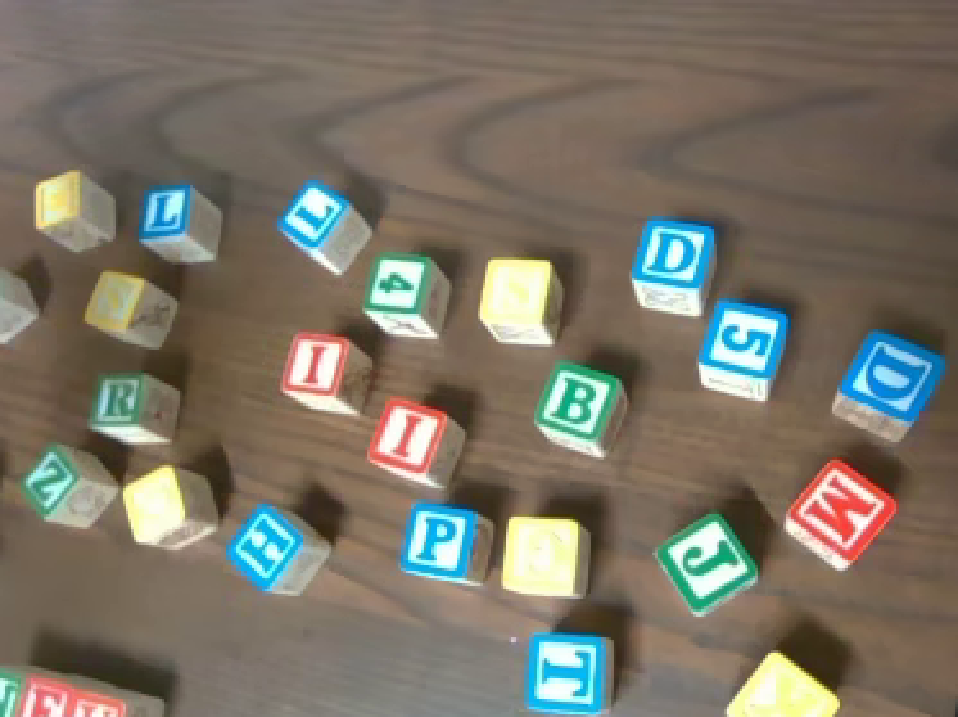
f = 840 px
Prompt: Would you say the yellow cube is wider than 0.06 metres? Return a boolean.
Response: false

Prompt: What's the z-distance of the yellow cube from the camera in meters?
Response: 0.345

